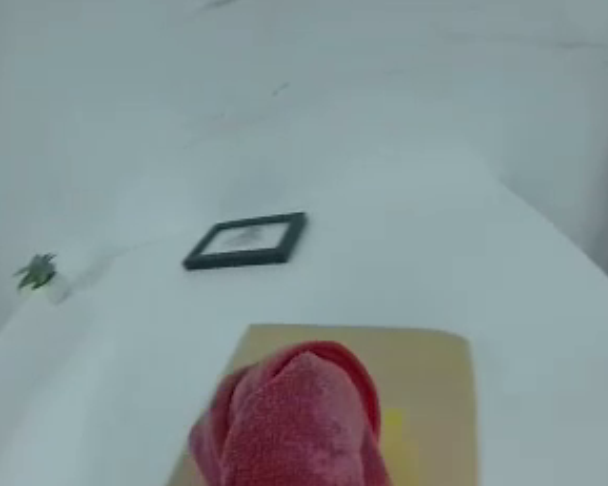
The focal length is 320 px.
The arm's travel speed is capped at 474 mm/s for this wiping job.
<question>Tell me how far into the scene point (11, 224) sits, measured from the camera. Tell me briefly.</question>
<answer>Looking through the camera, point (11, 224) is about 20.7 inches away.</answer>
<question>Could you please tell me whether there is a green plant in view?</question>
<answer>Yes, there is.</answer>
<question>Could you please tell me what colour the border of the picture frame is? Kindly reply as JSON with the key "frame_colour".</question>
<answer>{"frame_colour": "black"}</answer>
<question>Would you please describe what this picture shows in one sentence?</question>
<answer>A bunched-up red cloth is in front of a flat tan object on a white surface, with a dark-framed picture and a small green plant further back.</answer>
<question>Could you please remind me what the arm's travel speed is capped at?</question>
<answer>The arm's travel speed is capped at 474 mm/s.</answer>
